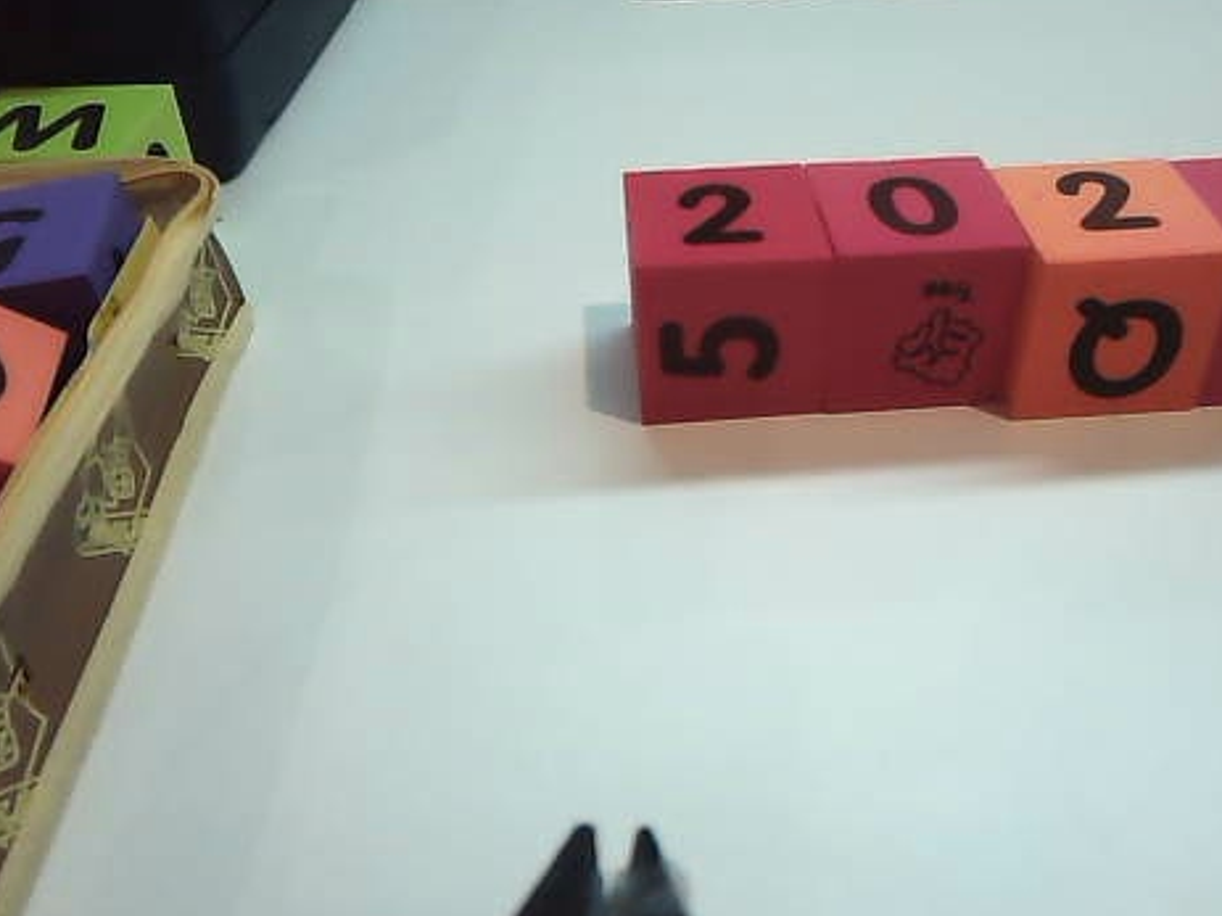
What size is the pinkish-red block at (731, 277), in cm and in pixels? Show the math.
Real size ~ 6.7 cm
Opposite edges: (724, 169), (740, 414)
Apparent size = sqrt((740 - 724)**2 + (414 - 169)**2) = 246 px
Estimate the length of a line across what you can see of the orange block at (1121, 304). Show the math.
Real size ~ 6.9 cm
Opposite edges: (1115, 162), (1126, 409)
Apparent size = sqrt((1126 - 1115)**2 + (409 - 162)**2) = 247 px
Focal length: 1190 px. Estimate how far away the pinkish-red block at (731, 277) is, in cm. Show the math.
Depth = focal length * real size / apparent size = 1190 * 6.7 / 246 = 32.4 cm
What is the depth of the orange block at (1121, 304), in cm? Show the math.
Depth = focal length * real size / apparent size = 1190 * 6.9 / 247 = 33.2 cm
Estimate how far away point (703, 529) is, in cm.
29.2
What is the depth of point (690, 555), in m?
0.28
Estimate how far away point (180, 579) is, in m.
0.28
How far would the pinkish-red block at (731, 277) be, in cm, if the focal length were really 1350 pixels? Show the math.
Depth = focal length * real size / apparent size = 1350 * 6.7 / 246 = 36.8 cm
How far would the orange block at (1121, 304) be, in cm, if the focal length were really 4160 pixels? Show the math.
Depth = focal length * real size / apparent size = 4160 * 6.9 / 247 = 116.2 cm
